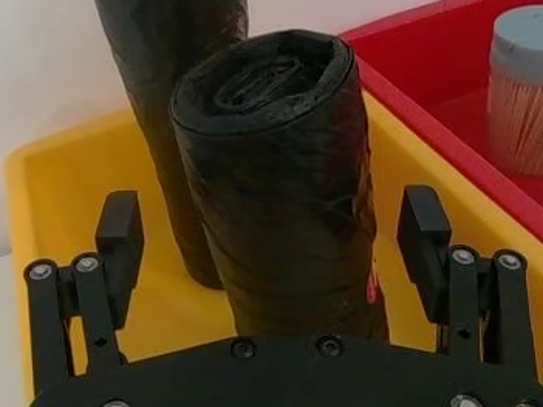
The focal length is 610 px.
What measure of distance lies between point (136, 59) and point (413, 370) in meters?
0.159

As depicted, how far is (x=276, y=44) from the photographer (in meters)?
0.153

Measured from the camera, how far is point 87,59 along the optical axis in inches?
12.40

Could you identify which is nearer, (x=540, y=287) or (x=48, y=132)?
(x=540, y=287)

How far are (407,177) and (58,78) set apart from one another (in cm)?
18.6

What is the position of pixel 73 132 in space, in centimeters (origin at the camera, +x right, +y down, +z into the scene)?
(-10.3, -3.7, 31.1)

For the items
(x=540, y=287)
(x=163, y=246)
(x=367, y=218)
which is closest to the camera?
(x=367, y=218)

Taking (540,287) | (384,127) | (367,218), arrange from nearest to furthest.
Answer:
(367,218), (540,287), (384,127)

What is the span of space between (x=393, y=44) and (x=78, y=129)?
0.189 m

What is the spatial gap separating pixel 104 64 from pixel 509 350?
0.257 m

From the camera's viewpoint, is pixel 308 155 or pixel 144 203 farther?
pixel 144 203

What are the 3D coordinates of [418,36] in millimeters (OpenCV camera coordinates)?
(89, -101, 365)

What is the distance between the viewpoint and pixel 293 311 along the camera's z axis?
16.6cm

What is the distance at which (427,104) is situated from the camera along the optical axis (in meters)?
0.397

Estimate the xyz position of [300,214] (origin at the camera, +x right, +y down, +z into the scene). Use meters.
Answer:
(0.007, 0.002, 0.145)

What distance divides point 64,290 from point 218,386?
58 millimetres

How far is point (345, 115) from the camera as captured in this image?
0.138 metres

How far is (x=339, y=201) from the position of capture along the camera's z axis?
14.9cm

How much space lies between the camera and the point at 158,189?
33.7cm

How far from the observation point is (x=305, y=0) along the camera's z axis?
13.52 inches

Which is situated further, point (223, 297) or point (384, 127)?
point (223, 297)

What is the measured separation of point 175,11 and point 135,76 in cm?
3.4

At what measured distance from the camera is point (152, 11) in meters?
0.208
